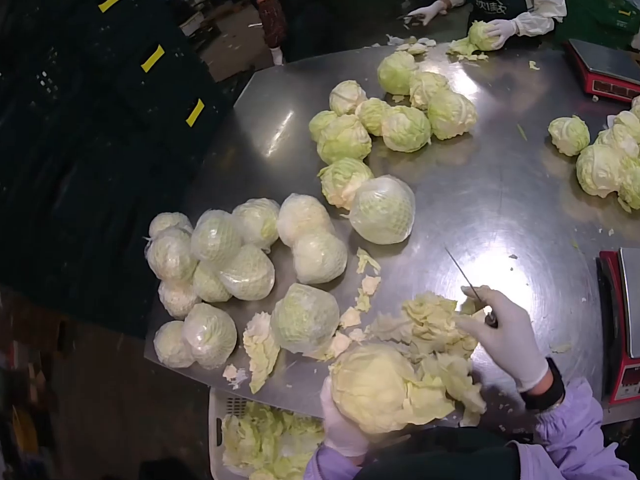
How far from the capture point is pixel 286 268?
2.474ft

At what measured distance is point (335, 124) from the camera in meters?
0.71

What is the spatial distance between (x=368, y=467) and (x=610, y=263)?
1.907 ft

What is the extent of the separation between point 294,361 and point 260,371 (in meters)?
0.08

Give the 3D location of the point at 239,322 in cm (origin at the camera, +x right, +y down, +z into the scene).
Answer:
(-21.5, 21.0, 75.5)

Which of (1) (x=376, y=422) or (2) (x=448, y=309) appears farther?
(2) (x=448, y=309)

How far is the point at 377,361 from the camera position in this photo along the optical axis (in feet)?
1.02

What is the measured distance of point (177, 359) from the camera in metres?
0.65

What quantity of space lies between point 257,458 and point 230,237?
28.78 inches

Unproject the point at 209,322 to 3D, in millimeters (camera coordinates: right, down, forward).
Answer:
(-247, 174, 615)

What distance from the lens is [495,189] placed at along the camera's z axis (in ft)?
2.05

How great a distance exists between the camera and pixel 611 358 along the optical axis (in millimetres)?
345

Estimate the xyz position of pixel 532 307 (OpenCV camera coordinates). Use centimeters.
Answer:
(41.4, 13.5, 48.0)

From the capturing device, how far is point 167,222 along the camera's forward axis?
0.84 m

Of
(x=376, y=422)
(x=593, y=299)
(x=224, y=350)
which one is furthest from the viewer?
(x=224, y=350)

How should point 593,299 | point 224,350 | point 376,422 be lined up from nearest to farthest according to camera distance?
point 376,422
point 593,299
point 224,350

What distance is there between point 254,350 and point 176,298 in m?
0.25

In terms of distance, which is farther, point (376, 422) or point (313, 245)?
point (313, 245)

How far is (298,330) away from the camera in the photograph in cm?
52.9

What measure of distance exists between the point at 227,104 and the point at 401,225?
3.354ft

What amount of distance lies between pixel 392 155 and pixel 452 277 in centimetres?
38.6

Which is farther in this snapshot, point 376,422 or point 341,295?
point 341,295

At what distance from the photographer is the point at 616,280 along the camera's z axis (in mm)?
360
